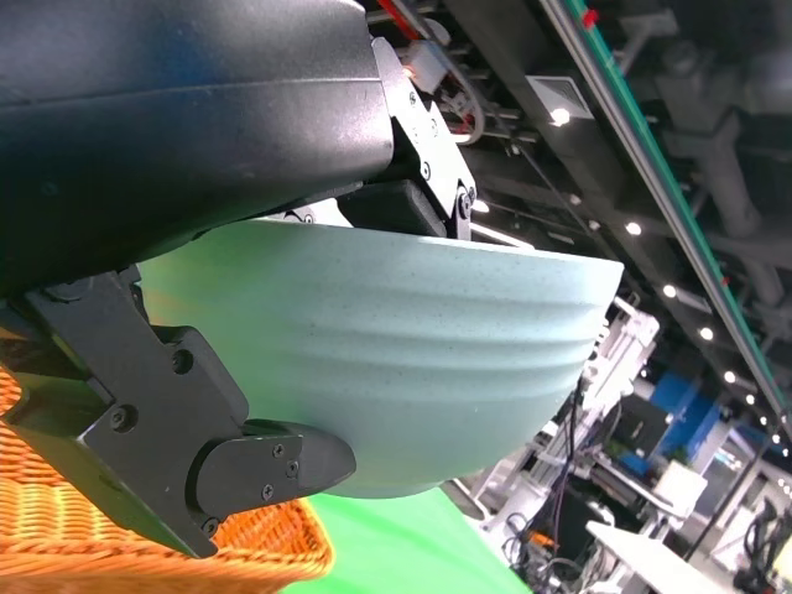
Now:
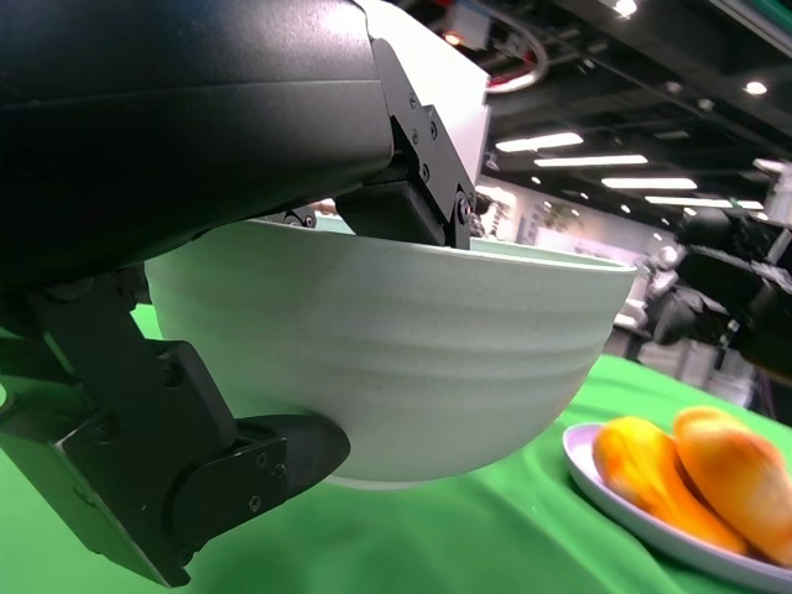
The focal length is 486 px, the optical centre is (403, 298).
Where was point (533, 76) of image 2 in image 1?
[468, 138]
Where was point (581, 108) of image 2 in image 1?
[497, 184]
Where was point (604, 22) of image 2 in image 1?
[539, 121]
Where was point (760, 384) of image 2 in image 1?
[556, 493]
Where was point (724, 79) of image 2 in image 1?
[614, 212]
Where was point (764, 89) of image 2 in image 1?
[639, 232]
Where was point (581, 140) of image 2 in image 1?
[487, 211]
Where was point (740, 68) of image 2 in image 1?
[628, 208]
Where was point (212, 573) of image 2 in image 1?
out of view
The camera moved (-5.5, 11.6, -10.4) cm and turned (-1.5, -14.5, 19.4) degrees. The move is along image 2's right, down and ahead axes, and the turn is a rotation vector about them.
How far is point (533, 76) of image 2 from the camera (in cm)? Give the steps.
Match in image 1: (468, 138)
Lens distortion: small
With the camera's turn undone = (468, 138) rotated by (1.5, 14.5, -19.4) degrees = (534, 80)
Disparity in y = 80 - 76 = 4 px, too small to triangulate
Depth by eye: about 474.1 cm
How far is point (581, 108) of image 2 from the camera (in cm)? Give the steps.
Match in image 1: (497, 184)
Lens distortion: small
With the camera's turn undone = (497, 184) rotated by (1.5, 14.5, -19.4) degrees = (582, 113)
Disparity in y = 113 - 108 = 5 px, too small to triangulate
Depth by eye: about 512.1 cm
